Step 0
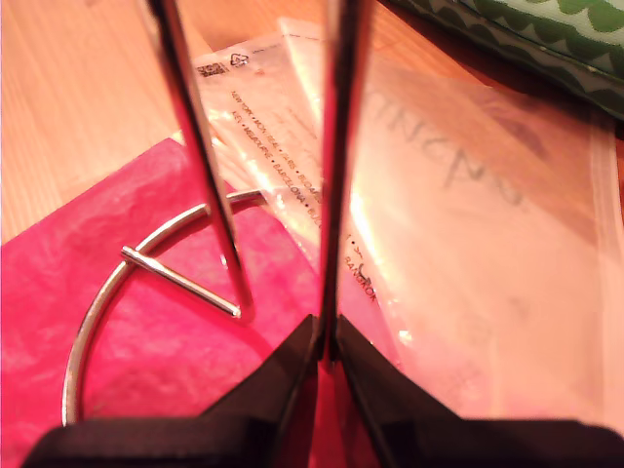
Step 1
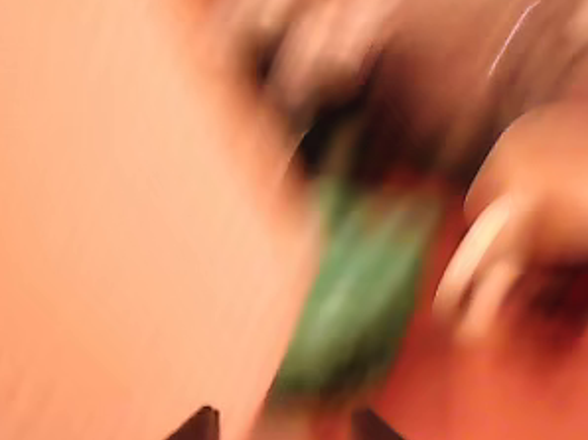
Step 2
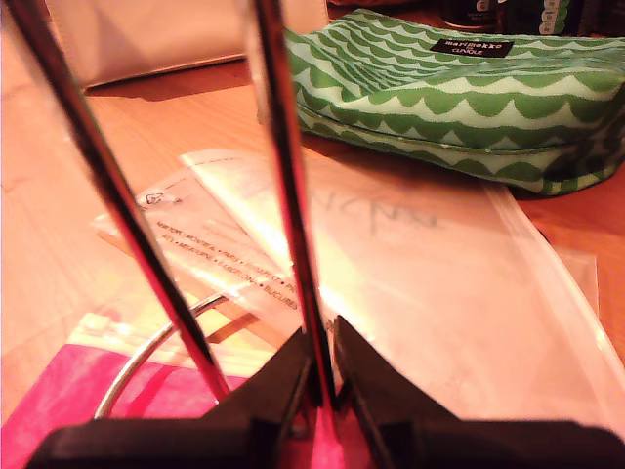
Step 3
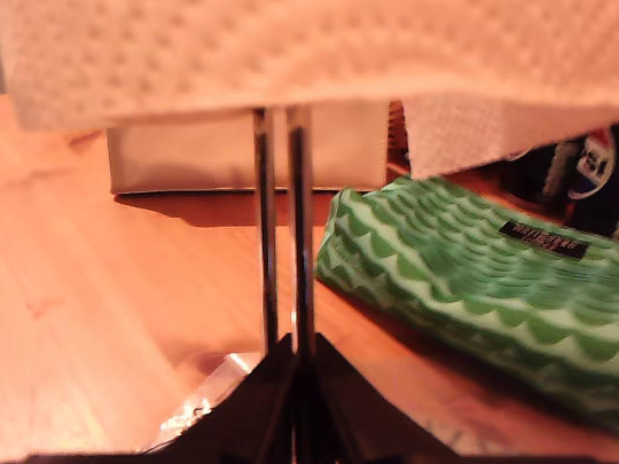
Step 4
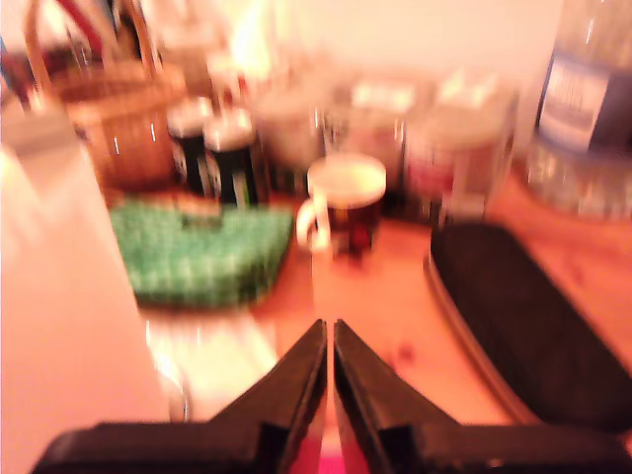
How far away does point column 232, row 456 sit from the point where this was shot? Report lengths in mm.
Close to 52 mm.

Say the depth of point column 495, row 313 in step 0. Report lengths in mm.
Depth: 154 mm.

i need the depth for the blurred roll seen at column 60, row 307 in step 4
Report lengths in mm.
Somewhere near 217 mm.

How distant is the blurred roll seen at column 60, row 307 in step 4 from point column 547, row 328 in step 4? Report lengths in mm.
The distance is about 324 mm.

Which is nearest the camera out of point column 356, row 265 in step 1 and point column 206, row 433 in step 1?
I'd say point column 206, row 433 in step 1.

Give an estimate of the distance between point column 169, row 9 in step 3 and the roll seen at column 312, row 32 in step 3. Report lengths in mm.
I'd say 17 mm.

